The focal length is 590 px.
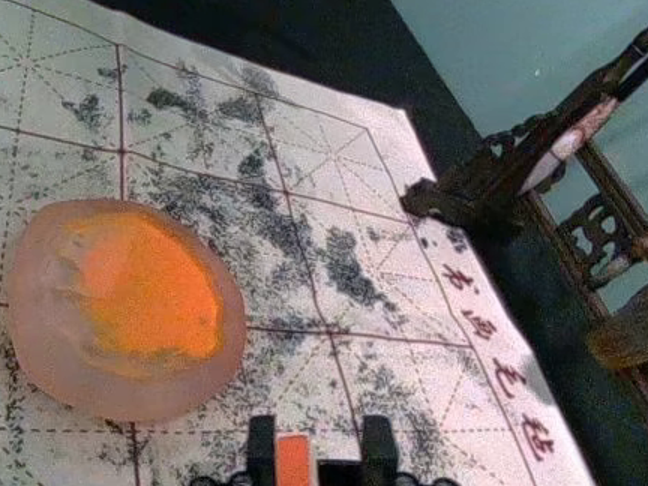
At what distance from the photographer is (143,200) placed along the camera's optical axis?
0.940 feet

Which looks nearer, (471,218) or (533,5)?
(471,218)

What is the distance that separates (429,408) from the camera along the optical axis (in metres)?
0.296

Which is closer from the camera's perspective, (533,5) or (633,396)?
(633,396)

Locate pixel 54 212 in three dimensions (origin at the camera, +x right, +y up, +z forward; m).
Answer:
(-0.111, 0.013, 0.238)

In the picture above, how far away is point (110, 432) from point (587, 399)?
290 millimetres

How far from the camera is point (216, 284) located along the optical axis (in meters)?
0.252

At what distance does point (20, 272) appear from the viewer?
0.709 feet

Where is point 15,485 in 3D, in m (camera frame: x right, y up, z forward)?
(-0.096, -0.076, 0.178)

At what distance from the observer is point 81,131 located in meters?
0.295

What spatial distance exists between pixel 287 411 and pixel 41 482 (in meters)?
0.101

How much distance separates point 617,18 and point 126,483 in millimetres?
495

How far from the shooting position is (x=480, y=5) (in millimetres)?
611

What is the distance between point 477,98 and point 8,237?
0.476 metres

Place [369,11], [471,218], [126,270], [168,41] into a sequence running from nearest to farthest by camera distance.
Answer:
1. [126,270]
2. [168,41]
3. [471,218]
4. [369,11]

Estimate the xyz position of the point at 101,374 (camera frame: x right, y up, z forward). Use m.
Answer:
(-0.078, -0.046, 0.202)

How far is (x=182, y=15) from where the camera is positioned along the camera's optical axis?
427 mm

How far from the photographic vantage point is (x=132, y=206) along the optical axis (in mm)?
258

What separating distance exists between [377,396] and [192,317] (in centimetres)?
10.1

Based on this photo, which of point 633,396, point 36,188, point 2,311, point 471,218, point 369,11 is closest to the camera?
point 2,311

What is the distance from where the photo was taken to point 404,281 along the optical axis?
356mm

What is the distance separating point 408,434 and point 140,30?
0.301 m

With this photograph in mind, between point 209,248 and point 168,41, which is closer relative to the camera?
point 209,248
